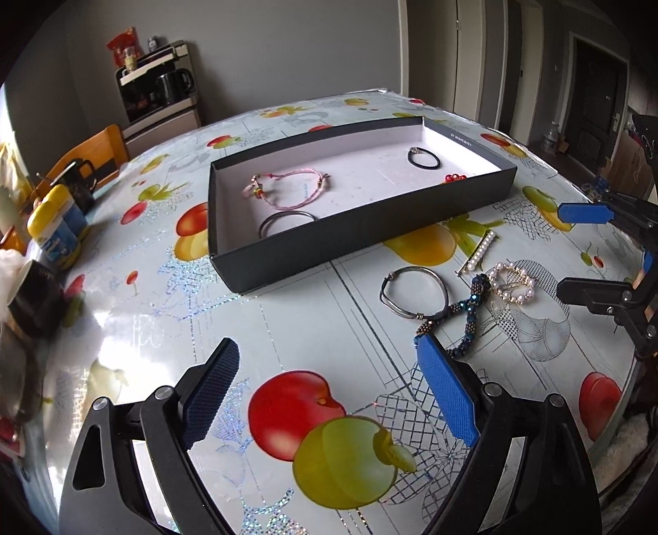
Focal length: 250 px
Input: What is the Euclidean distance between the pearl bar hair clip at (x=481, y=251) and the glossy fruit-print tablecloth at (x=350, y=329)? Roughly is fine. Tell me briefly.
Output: Somewhere around 12 centimetres.
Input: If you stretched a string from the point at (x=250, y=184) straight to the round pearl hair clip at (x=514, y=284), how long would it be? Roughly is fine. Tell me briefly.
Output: Around 28 centimetres, point to point.
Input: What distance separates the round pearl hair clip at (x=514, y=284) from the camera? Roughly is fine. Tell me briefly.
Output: The round pearl hair clip at (x=514, y=284) sits about 16 centimetres away.
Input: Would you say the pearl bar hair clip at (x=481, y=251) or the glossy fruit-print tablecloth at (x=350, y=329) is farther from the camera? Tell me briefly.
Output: That would be the pearl bar hair clip.
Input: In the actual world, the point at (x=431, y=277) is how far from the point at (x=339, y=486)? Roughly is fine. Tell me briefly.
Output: Roughly 15 centimetres in a straight line.
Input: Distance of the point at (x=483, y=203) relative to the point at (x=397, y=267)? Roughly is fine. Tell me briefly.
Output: Straight line: 13 centimetres.
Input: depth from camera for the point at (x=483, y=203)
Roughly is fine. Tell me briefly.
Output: I'd say 21 centimetres.
